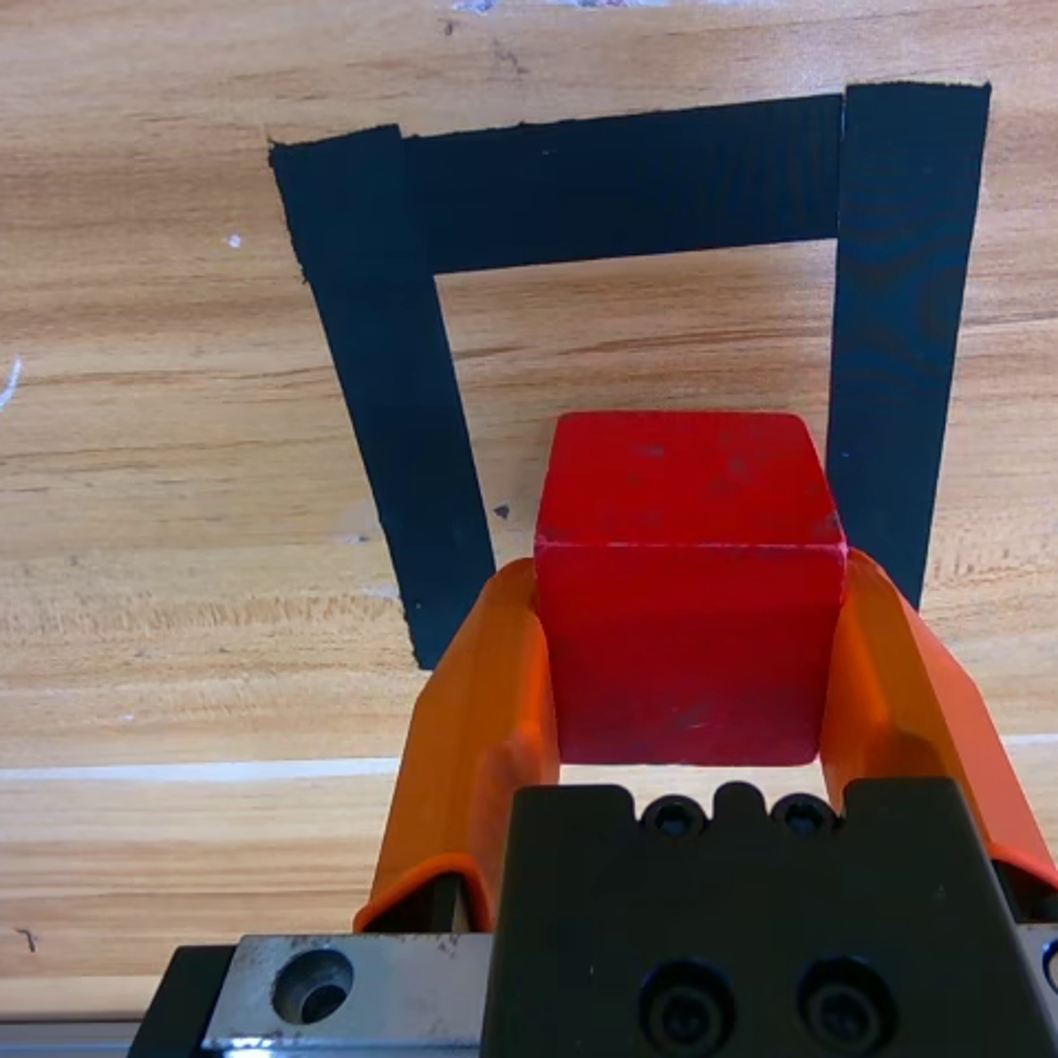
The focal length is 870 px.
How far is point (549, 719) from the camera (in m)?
0.115
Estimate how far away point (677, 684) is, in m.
0.119
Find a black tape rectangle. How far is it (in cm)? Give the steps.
Location: (708, 177)
Edge pixels: (416, 207), (837, 165)
Size in pixels = √((837 − 416)² + (207 − 165)²) = 423 px
Actual size ≈ 6.2 cm
Distance from the camera = focal length × actual size ÷ size in pixels = 870 × 6.2 ÷ 423 = 12.8 cm
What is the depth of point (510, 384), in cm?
14.5
